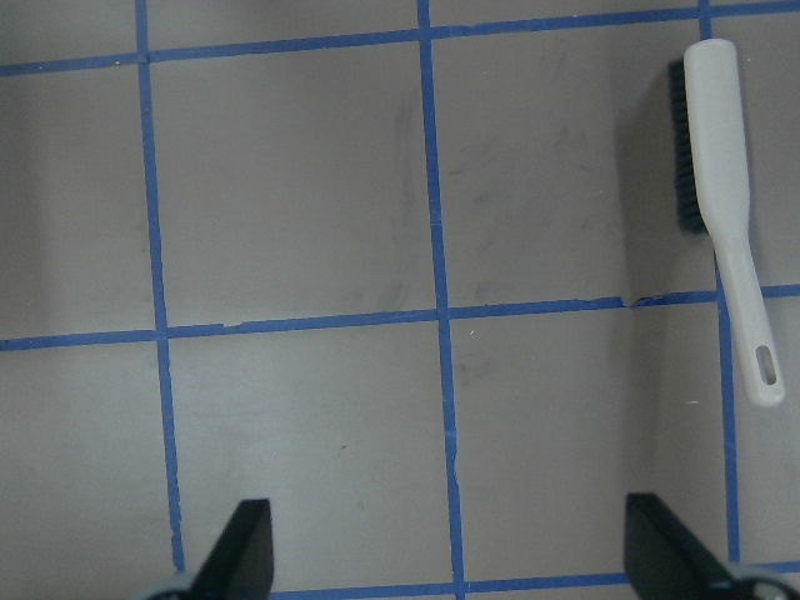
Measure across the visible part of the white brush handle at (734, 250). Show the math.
True size ≈ 27.6 cm
Opposite edges: (704, 41), (756, 402)
Size in the image = √((756 − 704)² + (402 − 41)²) = 365 px
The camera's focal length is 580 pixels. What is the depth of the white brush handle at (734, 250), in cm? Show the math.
Depth = focal length × true size / size in the image = 580 × 27.6 / 365 = 43.9 cm
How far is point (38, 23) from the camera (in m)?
0.50
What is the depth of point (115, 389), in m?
0.51
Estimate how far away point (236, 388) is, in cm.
50.6
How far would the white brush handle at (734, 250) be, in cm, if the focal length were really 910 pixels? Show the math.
Depth = focal length × true size / size in the image = 910 × 27.6 / 365 = 68.8 cm
